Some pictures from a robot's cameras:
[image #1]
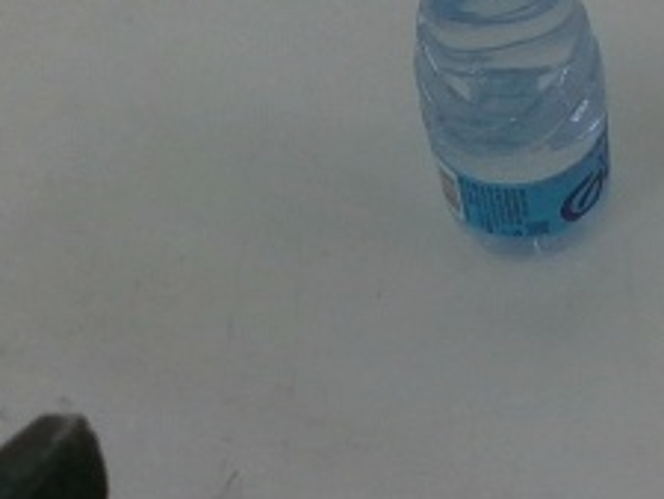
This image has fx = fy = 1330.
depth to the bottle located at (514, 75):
404 millimeters.
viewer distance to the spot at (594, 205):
490 millimeters.
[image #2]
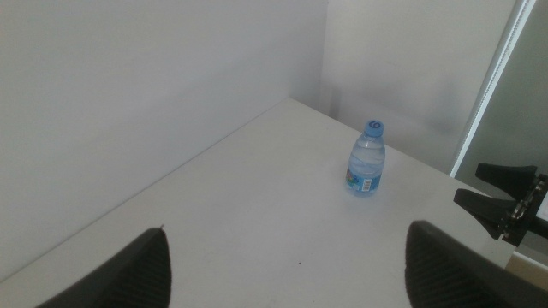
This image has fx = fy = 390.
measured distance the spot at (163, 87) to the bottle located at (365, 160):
378 millimeters.
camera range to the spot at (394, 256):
659 millimeters.
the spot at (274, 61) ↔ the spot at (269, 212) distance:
361 millimeters.
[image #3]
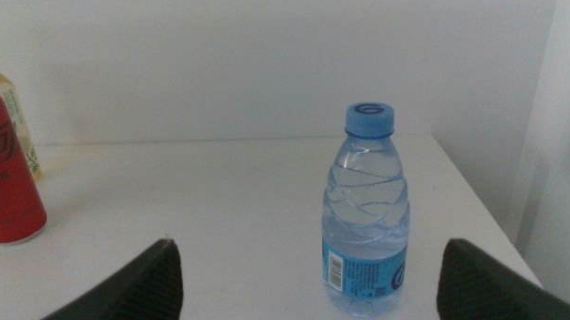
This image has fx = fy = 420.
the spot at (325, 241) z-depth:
311 millimeters.
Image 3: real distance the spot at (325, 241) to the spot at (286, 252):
100 millimeters.
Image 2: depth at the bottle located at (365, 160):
669 millimeters.
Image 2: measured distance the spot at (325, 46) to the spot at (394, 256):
572 millimeters.
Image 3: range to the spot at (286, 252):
403 millimeters.
